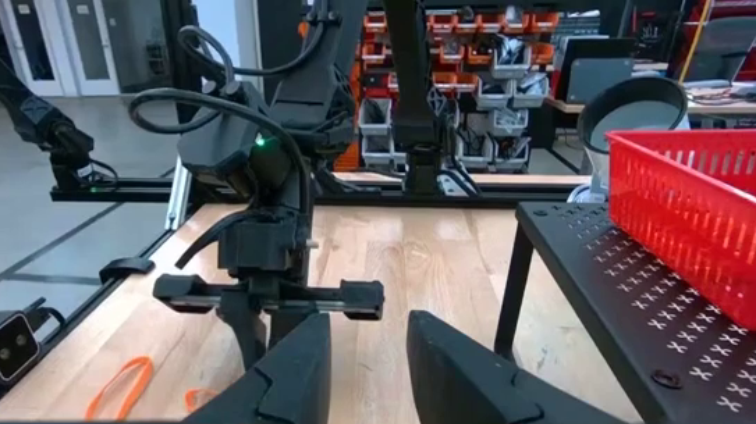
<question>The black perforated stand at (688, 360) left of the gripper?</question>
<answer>No</answer>
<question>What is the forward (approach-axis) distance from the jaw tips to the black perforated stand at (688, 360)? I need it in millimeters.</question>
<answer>Around 54 millimeters forward.</answer>
